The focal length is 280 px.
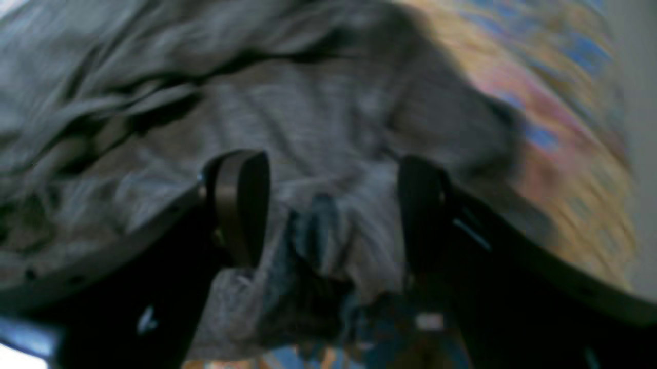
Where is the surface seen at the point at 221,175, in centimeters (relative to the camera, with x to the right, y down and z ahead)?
(-3.1, -0.3, 8.2)

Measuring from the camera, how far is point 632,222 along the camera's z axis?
0.194 m

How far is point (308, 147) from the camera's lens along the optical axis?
19.5 centimetres

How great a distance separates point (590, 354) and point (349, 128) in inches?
6.59

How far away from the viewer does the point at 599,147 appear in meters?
0.201

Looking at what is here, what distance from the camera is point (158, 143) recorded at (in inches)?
7.96

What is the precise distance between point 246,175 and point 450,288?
0.071 m

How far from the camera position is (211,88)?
20.6 centimetres

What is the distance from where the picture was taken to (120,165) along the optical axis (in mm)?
200

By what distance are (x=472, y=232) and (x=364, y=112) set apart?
142 mm

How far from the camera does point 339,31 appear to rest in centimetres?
20.4

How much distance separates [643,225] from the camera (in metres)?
0.194

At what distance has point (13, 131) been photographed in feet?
0.647

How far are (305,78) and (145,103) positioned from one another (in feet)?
0.380

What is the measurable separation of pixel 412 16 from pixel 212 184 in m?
0.207

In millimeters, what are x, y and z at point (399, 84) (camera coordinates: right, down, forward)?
(51, -72, 201)

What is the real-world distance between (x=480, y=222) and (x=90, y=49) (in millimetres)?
281

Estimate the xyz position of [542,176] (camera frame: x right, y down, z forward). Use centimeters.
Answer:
(15.2, -0.6, 19.8)
